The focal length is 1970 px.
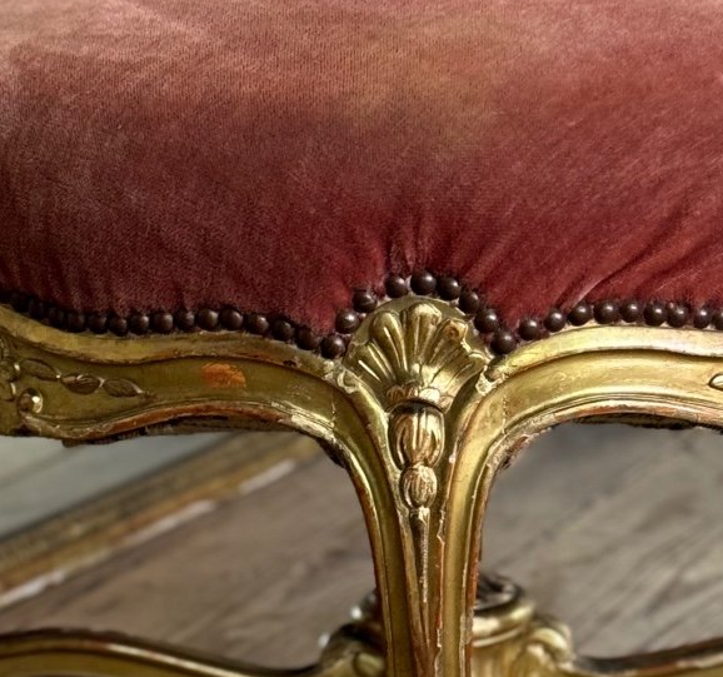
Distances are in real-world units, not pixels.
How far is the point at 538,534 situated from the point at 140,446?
377mm

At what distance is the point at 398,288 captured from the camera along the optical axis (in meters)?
0.85

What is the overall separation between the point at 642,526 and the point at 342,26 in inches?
32.3

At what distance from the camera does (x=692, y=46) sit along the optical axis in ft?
2.84

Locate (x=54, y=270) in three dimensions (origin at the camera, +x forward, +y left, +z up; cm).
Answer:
(90, 14, 3)

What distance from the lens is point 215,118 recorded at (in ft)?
2.81

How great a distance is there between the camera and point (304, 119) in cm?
85

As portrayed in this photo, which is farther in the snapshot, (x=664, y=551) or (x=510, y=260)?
(x=664, y=551)

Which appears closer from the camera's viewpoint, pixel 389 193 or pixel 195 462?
pixel 389 193

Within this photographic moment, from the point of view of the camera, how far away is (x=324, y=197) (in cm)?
84

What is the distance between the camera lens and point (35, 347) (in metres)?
0.92

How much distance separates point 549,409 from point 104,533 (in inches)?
32.3

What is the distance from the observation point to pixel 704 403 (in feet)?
2.90

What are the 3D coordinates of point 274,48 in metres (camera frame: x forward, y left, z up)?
(0.88, 0.04, 0.13)

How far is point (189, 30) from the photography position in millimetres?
912

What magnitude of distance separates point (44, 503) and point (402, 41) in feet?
2.79

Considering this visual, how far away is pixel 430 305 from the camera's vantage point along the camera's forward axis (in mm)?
851

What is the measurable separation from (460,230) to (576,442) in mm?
1040

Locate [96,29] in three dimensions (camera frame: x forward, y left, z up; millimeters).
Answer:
(939, 124, 144)

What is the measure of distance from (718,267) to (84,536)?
862mm

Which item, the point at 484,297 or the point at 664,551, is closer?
the point at 484,297
